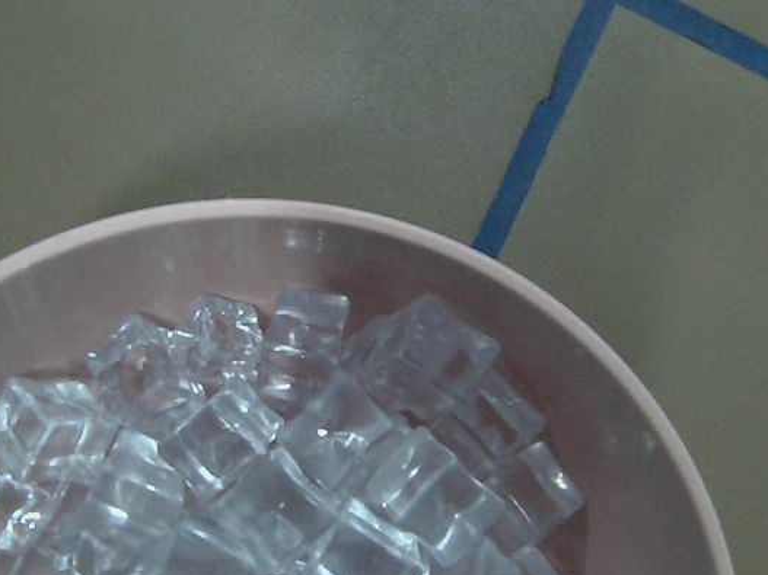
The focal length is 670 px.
(1) Work out how far the ice located at (216, 444) is from the camera's viewpoint.
Options: 177 mm | 537 mm | 308 mm
Solution: 177 mm
(2) Work out how far the pink bowl is from the camera's viewpoint.
Options: 279 mm | 156 mm
Solution: 156 mm
(3) How wide should I open the fingers to get around the ice located at (216, 444)? No need to be exact.
Solution: 20 mm
